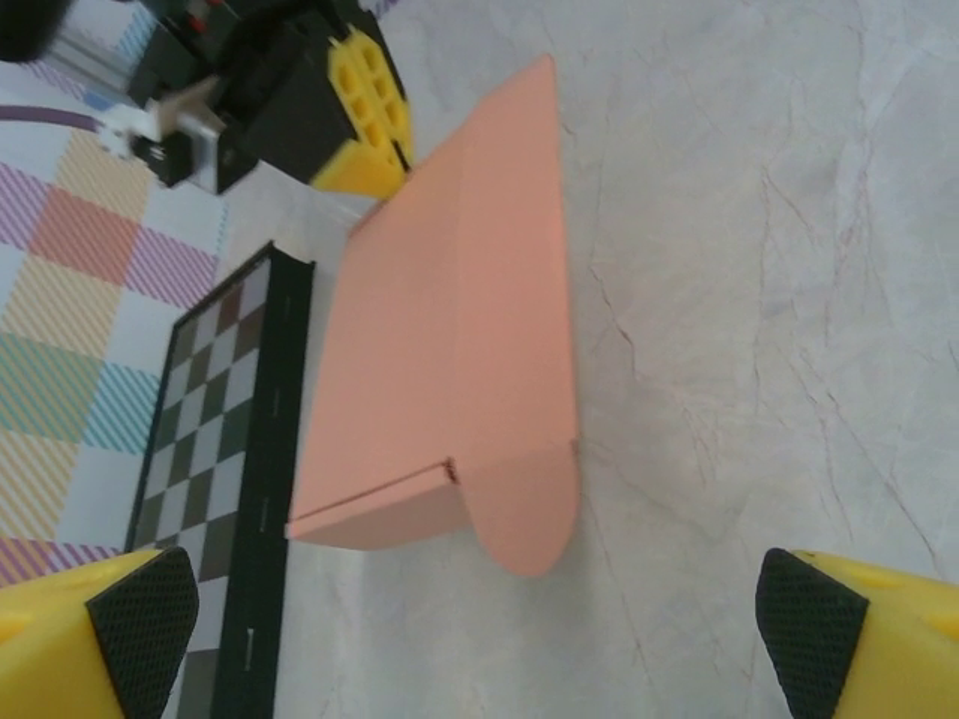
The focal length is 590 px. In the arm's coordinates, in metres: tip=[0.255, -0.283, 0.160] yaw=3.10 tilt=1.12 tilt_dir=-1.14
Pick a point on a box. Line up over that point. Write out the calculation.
Box: at (448, 315)
Going straight down, the gripper lands at: (784, 619)
Error right in the picture ≈ -0.055 m
Error up in the picture ≈ 0.094 m
Picture right, in the arm's axes = (cos(yaw), sin(yaw)) = (cos(3.10), sin(3.10)) = (-0.999, 0.042)
Picture up, in the arm's axes = (-sin(yaw), cos(yaw)) = (-0.042, -0.999)
Move = error right × picture right + error up × picture up = -0.055 × (-0.999, 0.042) + 0.094 × (-0.042, -0.999) = (0.051, -0.096) m
Target = tip + move = (0.255, -0.283) + (0.051, -0.096) = (0.306, -0.379) m
Distance to move = √(0.051² + (-0.096)²) = 0.109 m
Lined up before the move (within 0.02 m)? 0.109 ≥ 0.02, so no
